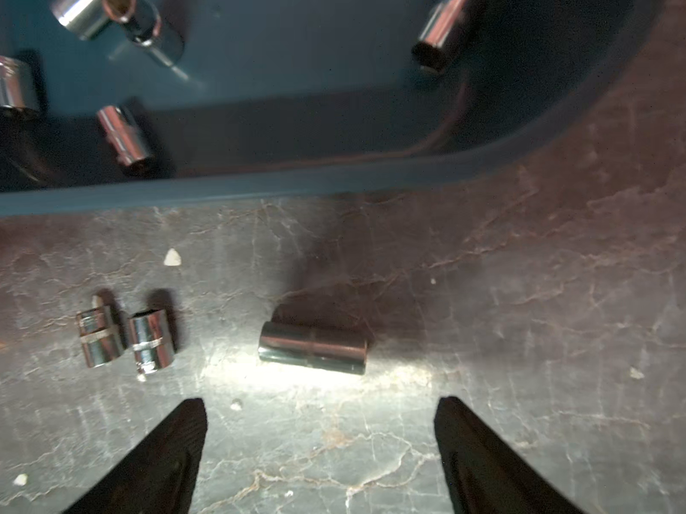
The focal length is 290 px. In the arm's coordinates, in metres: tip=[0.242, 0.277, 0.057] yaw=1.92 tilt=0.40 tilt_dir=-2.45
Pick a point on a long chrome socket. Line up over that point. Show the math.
Long chrome socket: pixel (313, 350)
Spot straight below the gripper: (327, 364)
Error right in the image: about -0.006 m
Error up in the image: about 0.006 m
Image right, in the arm's axes = (cos(yaw), sin(yaw)) = (cos(1.92), sin(1.92)) = (-0.342, 0.940)
Image up, in the arm's axes = (-sin(yaw), cos(yaw)) = (-0.940, -0.342)
Move = error right * image right + error up * image up = -0.006 * (-0.342, 0.940) + 0.006 * (-0.940, -0.342) = (-0.004, -0.008) m
Goal = tip + move = (0.242, 0.277) + (-0.004, -0.008) = (0.238, 0.269) m
Length of the move = sqrt((-0.004)^2 + (-0.008)^2) = 0.009 m
Lined up already (within 0.02 m)? 0.009 < 0.02, so yes
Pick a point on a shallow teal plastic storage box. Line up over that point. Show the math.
Shallow teal plastic storage box: pixel (221, 189)
Spot straight below the gripper: (327, 364)
Error right in the image: about -0.020 m
Error up in the image: about 0.067 m
Image right, in the arm's axes = (cos(yaw), sin(yaw)) = (cos(1.92), sin(1.92)) = (-0.342, 0.940)
Image up, in the arm's axes = (-sin(yaw), cos(yaw)) = (-0.940, -0.342)
Move = error right * image right + error up * image up = -0.020 * (-0.342, 0.940) + 0.067 * (-0.940, -0.342) = (-0.056, -0.042) m
Goal = tip + move = (0.242, 0.277) + (-0.056, -0.042) = (0.186, 0.235) m
Length of the move = sqrt((-0.056)^2 + (-0.042)^2) = 0.070 m
Lined up already (within 0.02 m)? 0.070 >= 0.02, so no
